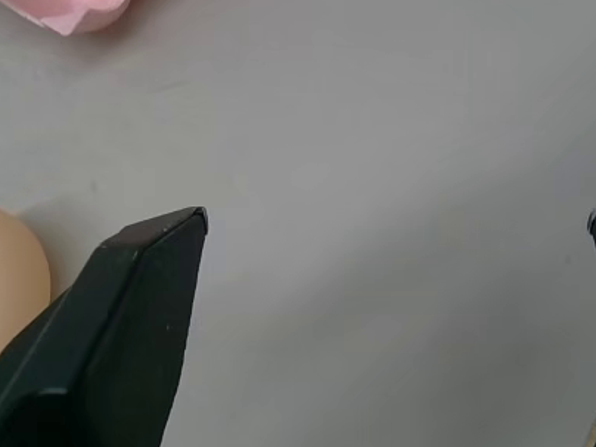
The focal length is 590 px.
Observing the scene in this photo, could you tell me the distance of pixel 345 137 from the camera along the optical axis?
0.185 m

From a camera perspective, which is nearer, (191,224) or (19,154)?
(191,224)

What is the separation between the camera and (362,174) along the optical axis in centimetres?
18.0

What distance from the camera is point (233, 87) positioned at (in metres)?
0.197

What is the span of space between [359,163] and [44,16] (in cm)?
12.0

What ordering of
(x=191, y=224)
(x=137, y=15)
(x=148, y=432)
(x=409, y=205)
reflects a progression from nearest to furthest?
(x=148, y=432), (x=191, y=224), (x=409, y=205), (x=137, y=15)

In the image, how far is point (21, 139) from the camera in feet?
0.665

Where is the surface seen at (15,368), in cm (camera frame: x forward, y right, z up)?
(6.4, -3.0, -1.5)

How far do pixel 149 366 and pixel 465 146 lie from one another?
131 millimetres

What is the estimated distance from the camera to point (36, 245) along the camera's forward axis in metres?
0.175

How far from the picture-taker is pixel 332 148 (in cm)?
18.5

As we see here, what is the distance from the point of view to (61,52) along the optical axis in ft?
0.694

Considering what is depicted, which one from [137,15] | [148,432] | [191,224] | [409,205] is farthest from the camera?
[137,15]

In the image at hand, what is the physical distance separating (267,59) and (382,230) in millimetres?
73

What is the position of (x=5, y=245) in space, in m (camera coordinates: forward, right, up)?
(0.168, -0.081, -0.006)

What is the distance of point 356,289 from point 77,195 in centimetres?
9.6

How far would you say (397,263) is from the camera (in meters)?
0.167

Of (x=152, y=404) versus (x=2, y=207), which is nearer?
(x=152, y=404)

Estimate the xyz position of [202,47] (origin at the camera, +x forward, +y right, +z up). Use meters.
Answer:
(0.203, -0.033, 0.061)

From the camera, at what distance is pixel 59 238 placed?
0.621 feet

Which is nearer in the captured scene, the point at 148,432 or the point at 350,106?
the point at 148,432

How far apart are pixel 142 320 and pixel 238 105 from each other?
13.1cm

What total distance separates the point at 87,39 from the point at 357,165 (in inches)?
4.33
